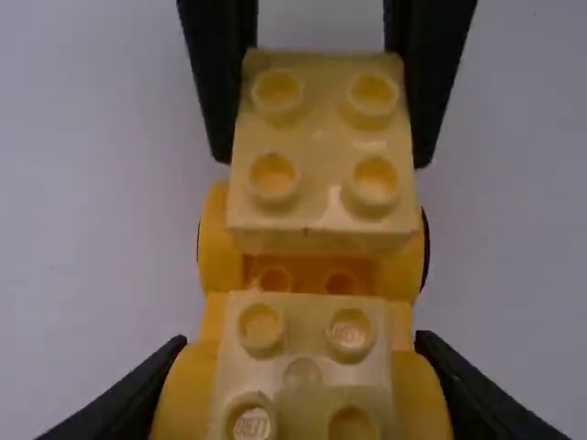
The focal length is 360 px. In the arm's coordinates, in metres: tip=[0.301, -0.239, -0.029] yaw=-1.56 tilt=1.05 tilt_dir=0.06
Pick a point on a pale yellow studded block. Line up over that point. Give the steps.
Pale yellow studded block: at (307, 321)
Spot straight below the gripper: (303, 353)
Error right in the picture ≈ 0.004 m
Error up in the picture ≈ -0.003 m
Picture right, in the arm's axes = (cos(yaw), sin(yaw)) = (cos(-1.56), sin(-1.56)) = (0.011, -1.000)
Picture up, in the arm's axes = (-sin(yaw), cos(yaw)) = (1.000, 0.011)
Move = error right · picture right + error up · picture up = 0.004 · (0.011, -1.000) + (-0.003) · (1.000, 0.011) = (-0.003, -0.004) m
Goal = tip + move = (0.301, -0.239) + (-0.003, -0.004) = (0.298, -0.243) m
Distance to move = √((-0.003)² + (-0.004)²) = 0.005 m
Lined up to begin with (within 0.02 m)? 0.005 < 0.02, so yes
